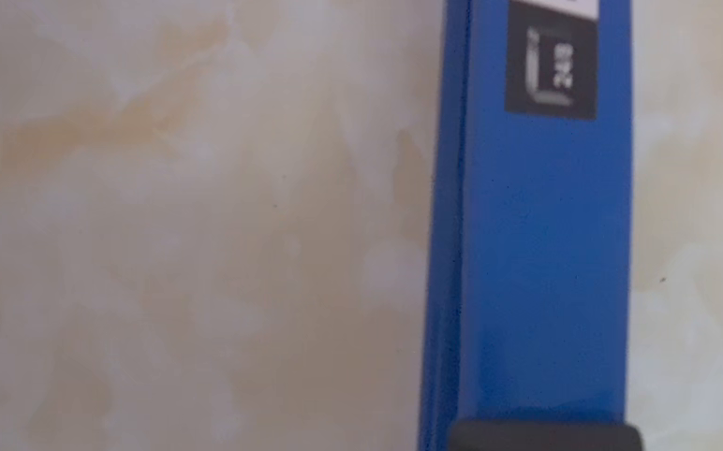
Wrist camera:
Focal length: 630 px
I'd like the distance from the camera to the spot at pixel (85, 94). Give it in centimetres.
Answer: From the lens, the spot at pixel (85, 94) is about 14.2 cm away.
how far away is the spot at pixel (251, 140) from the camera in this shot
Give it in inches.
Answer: Measured from the camera, the spot at pixel (251, 140) is 5.4 in away.
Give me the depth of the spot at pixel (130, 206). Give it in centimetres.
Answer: In camera coordinates, the spot at pixel (130, 206) has a depth of 13.9 cm.
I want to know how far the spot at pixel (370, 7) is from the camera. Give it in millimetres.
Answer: The spot at pixel (370, 7) sits 135 mm from the camera.
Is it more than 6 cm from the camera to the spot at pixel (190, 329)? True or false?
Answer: True.
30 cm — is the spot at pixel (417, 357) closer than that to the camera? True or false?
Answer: True.
